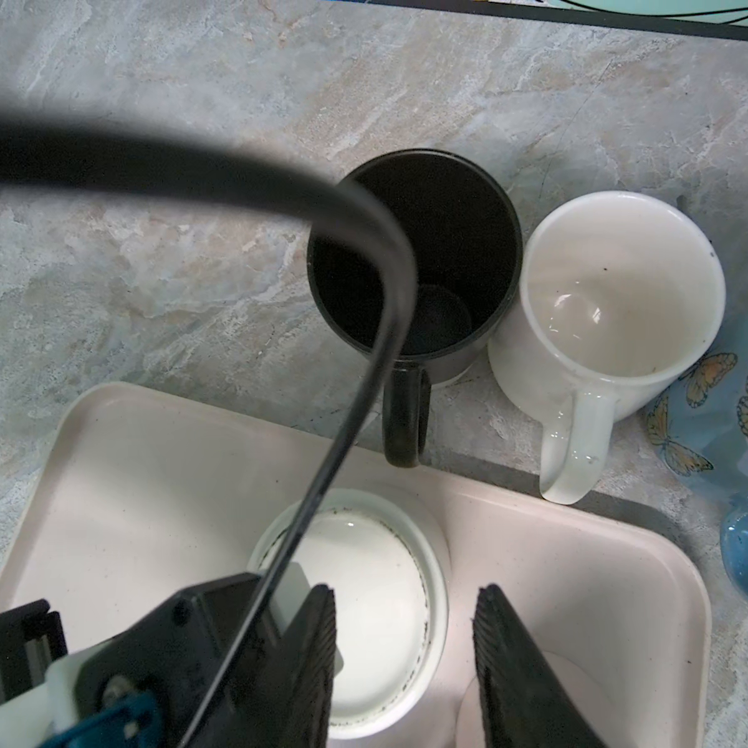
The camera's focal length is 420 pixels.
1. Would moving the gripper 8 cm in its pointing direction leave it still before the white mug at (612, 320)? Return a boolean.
True
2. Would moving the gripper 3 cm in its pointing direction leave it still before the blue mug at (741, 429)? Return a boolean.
True
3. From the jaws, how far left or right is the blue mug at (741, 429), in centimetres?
Right 13 cm.
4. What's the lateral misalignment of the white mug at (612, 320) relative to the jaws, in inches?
Right 5 in.
